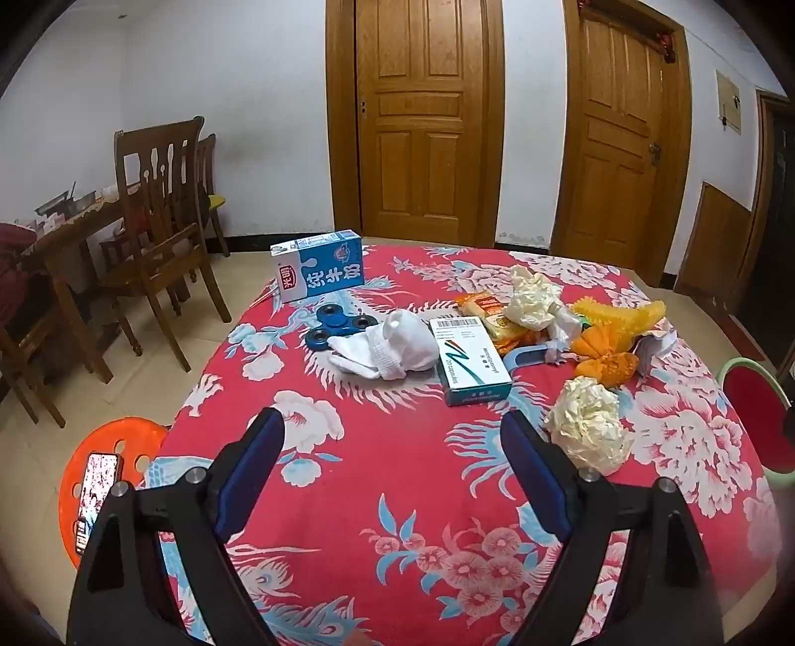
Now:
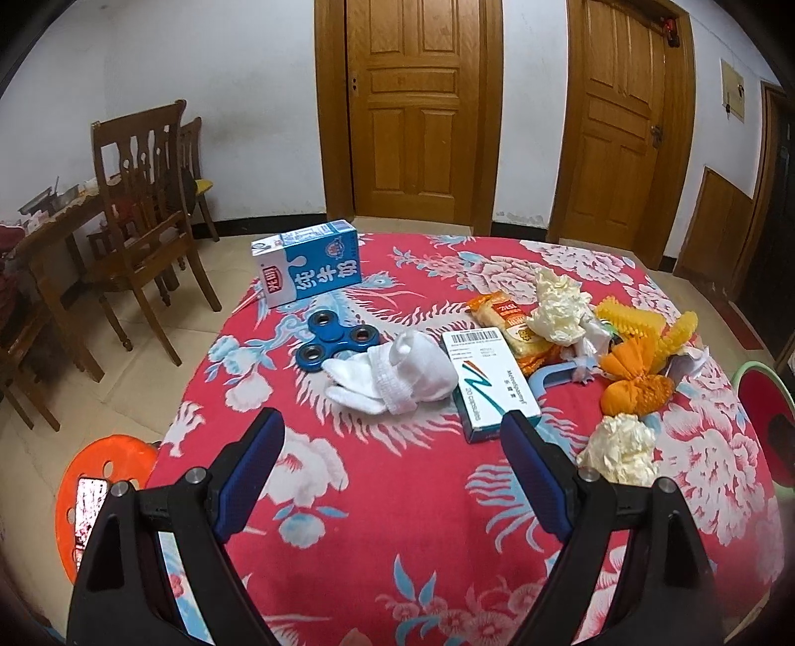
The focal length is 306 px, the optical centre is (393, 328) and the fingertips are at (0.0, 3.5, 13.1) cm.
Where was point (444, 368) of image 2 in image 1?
[427, 340]
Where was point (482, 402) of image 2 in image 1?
[460, 370]
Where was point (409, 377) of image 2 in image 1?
[398, 346]
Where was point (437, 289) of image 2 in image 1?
[430, 290]
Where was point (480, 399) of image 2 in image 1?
[458, 368]
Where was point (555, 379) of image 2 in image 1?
[529, 360]
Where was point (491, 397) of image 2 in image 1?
[468, 367]
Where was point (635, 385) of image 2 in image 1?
[601, 362]
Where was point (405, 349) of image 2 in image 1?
[394, 323]
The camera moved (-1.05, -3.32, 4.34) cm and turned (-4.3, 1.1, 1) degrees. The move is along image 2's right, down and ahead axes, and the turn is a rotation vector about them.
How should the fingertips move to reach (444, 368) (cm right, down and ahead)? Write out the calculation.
In image 1: (427, 340)
Lens distortion: small
With the camera's turn undone = (427, 340) rotated by (4.3, -1.1, -1) degrees = (421, 316)
Shift in y = 316 - 368 = -52 px
Pixels from centre = 316 - 328 = -12 px
Depth = (focal length * move down - pixels from centre * move ahead) / shift = (306 * (-3.32) - (-12) * 4.34) / (-52) = (-1015.92 - (-52.08)) / (-52) = -963.84 / (-52) = 18.5 cm
Right of the camera = (x - centre x) * depth / focal length = (444 - 393) * 18.5 / 306 = 3.1 cm
Down from the camera = (y - centre y) * depth / focal length = (368 - 328) * 18.5 / 306 = 2.4 cm
Offset = (right, down, depth) - fingertips = (3.1, 2.4, 18.5) - (0.0, 3.5, 13.1) = (3.1, -1.1, 5.4) cm
Would closing now pinch that exact spot? no
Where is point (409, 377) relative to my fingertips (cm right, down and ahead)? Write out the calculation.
In image 1: (398, 346)
Lens distortion: small
With the camera's turn undone = (398, 346) rotated by (4.3, -1.1, -1) degrees = (392, 323)
Shift in y = 323 - 377 = -54 px
Pixels from centre = 323 - 328 = -5 px
Depth = (focal length * move down - pixels from centre * move ahead) / shift = (306 * (-3.32) - (-5) * 4.34) / (-54) = (-1015.92 - (-21.7)) / (-54) = -994.22 / (-54) = 18.4 cm
Right of the camera = (x - centre x) * depth / focal length = (409 - 393) * 18.4 / 306 = 1.0 cm
Down from the camera = (y - centre y) * depth / focal length = (377 - 328) * 18.4 / 306 = 2.9 cm
Offset = (right, down, depth) - fingertips = (1.0, 2.9, 18.4) - (0.0, 3.5, 13.1) = (1.0, -0.6, 5.3) cm
Would closing now pinch that exact spot? no
